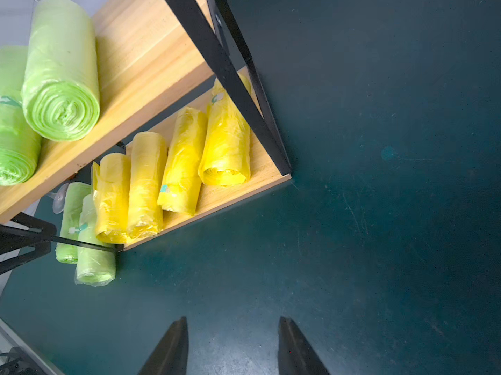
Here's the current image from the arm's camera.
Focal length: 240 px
With respect to the yellow roll at (112, 171), does a leftward slide of the gripper in the camera image move it away from it or toward it? Answer: toward it
To set a cup down as far from the yellow roll at (112, 171) as possible, which side of the image should it go on, left or right? Answer: right
With the camera's leftward direction counted as positive, is the sideways correction the gripper needs to line up with the green roll at (61, 88) negative or positive? Answer: positive
